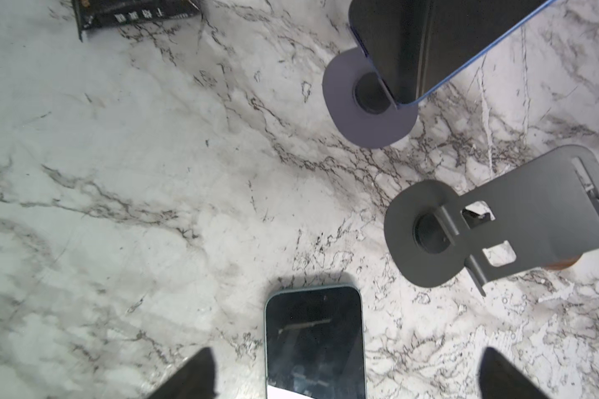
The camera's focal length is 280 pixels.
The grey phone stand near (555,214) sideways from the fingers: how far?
Right: 11.5 cm.

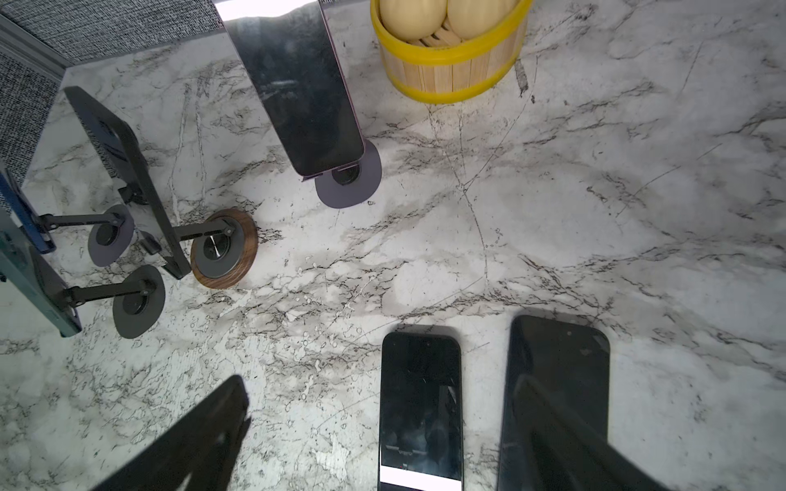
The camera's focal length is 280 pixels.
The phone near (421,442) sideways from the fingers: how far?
Right: 3.2 cm.

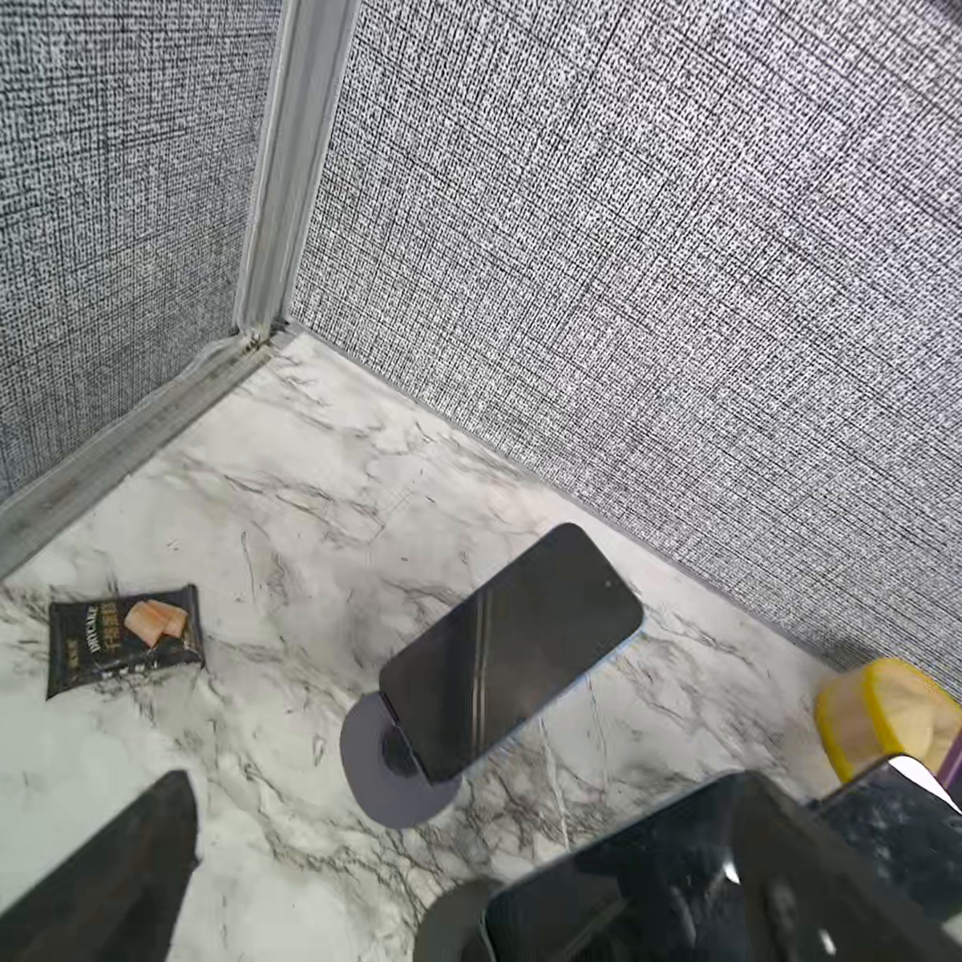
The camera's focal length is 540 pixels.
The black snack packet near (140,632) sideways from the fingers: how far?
Left: 17.9 cm.

